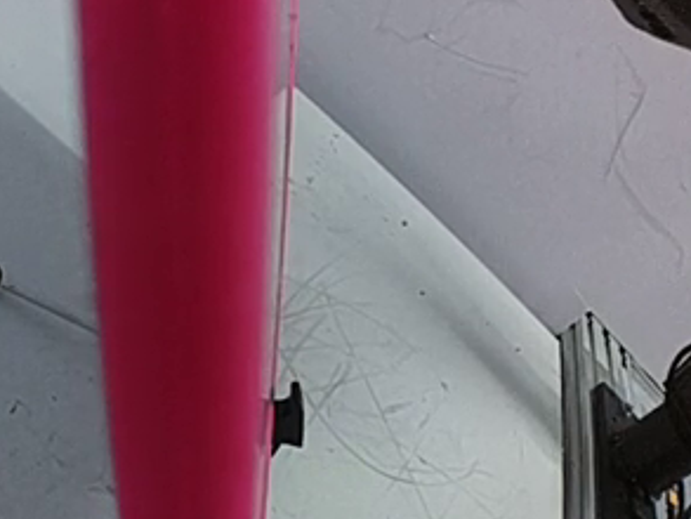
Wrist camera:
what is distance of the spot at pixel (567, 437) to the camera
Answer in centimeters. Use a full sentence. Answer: From the viewpoint of this photo, the spot at pixel (567, 437) is 63.5 cm away.
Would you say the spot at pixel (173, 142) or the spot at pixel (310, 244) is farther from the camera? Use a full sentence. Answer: In this photo, of the spot at pixel (173, 142) and the spot at pixel (310, 244), the more distant one is the spot at pixel (310, 244).
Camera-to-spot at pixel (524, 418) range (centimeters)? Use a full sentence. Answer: The distance between the lens and the spot at pixel (524, 418) is 60.1 cm.
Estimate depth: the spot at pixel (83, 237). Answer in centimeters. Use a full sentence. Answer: The range from the camera to the spot at pixel (83, 237) is 38.2 cm.
